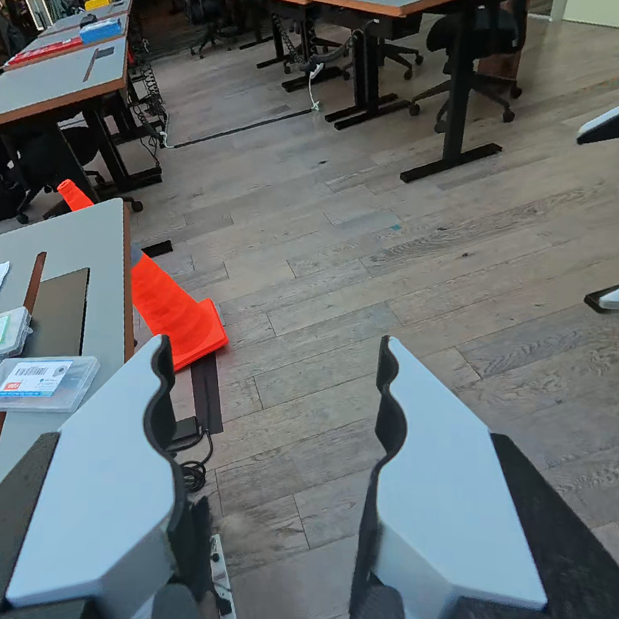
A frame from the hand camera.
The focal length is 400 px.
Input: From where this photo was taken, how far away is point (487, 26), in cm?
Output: Around 252 centimetres.
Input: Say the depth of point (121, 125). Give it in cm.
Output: Somewhere near 385 centimetres.
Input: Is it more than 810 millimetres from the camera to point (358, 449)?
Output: yes
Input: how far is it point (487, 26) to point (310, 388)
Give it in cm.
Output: Somewhere around 224 centimetres.
